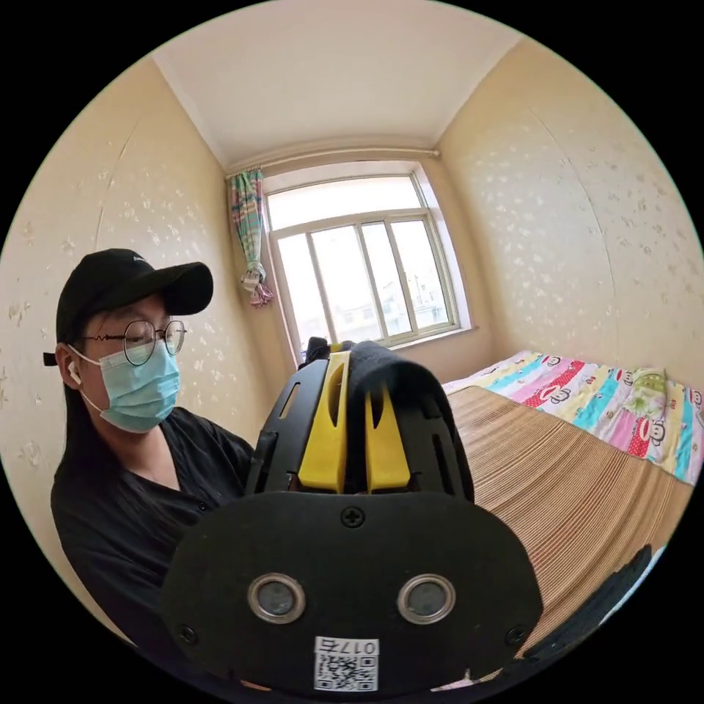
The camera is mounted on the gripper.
<question>I'm wondering how far pixel column 341, row 204 is from pixel column 403, row 234. Report lengths in m.</question>
<answer>0.7</answer>
<question>Which one's further back, pixel column 496, row 388 or pixel column 341, row 204?</question>
<answer>pixel column 341, row 204</answer>
<question>Out of pixel column 455, row 303 and pixel column 269, row 237, which is closer in?</question>
<answer>pixel column 269, row 237</answer>
<question>How far apart are pixel column 496, row 388 and pixel column 356, row 335 in real space, point to point in m?</question>
<answer>1.3</answer>
<question>How far back from the lens is pixel column 356, row 335 in m?</question>
<answer>2.0</answer>
<question>Range to pixel column 403, row 234 in m?</question>
<answer>2.0</answer>
